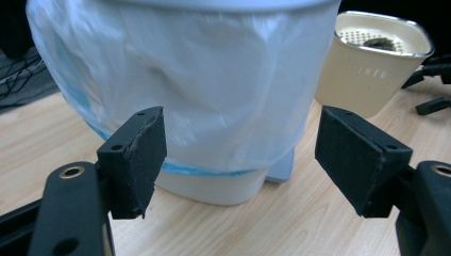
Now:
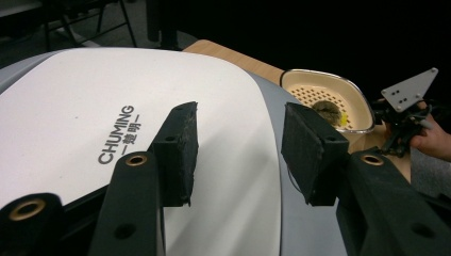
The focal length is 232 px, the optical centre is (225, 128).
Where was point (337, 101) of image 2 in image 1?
[393, 40]
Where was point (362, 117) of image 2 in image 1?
[419, 53]
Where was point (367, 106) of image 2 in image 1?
[427, 39]
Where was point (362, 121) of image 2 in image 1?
[419, 55]
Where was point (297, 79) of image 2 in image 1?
[352, 22]
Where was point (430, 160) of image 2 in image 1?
out of view
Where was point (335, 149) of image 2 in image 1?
on the gripper
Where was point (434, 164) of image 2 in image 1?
out of view
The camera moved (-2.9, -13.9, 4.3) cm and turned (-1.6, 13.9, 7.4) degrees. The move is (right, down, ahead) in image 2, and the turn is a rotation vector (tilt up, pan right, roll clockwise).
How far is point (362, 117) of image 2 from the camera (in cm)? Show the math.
In image 1: (419, 53)
Lens distortion: small
Corrected for the turn = (419, 53) rotated by (1.6, -13.9, -7.4) degrees = (330, 39)
Shift in y = 39 − 117 = -78 px
Pixels from centre = 39 − 128 = -89 px
Depth = (focal length × move down − pixels from centre × move ahead) / shift = (232 × (-13.9) − (-89) × 4.3) / (-78) = (-3224.8 − (-382.7)) / (-78) = -2842.1 / (-78) = 36.4 cm
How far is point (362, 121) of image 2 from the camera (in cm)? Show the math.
In image 1: (419, 55)
Lens distortion: small
Corrected for the turn = (419, 55) rotated by (1.6, -13.9, -7.4) degrees = (330, 41)
Shift in y = 41 − 121 = -80 px
Pixels from centre = 41 − 128 = -87 px
Depth = (focal length × move down − pixels from centre × move ahead) / shift = (232 × (-13.9) − (-87) × 4.3) / (-80) = (-3224.8 − (-374.1)) / (-80) = -2850.7 / (-80) = 35.6 cm
